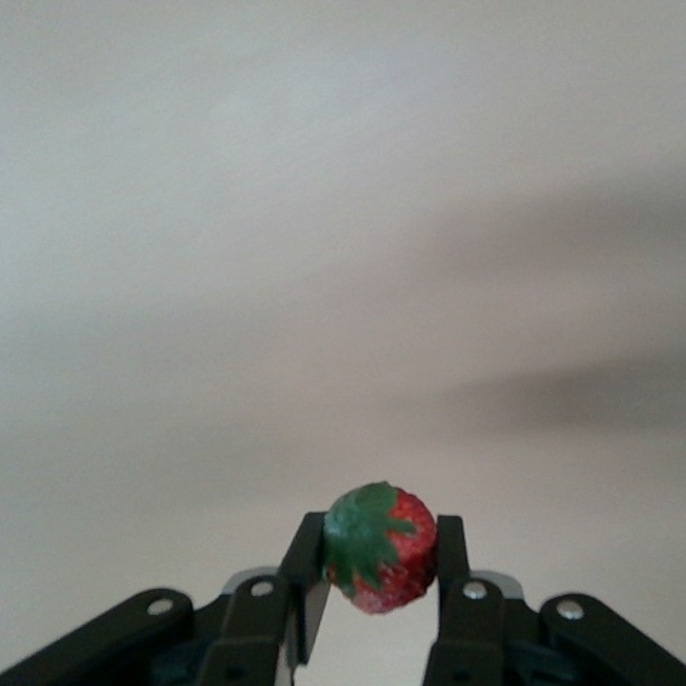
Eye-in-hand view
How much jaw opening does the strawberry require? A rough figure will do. The physical width of the strawberry comes out to 3 cm.
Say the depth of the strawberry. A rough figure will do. The strawberry lies at roughly 14 cm from the camera.
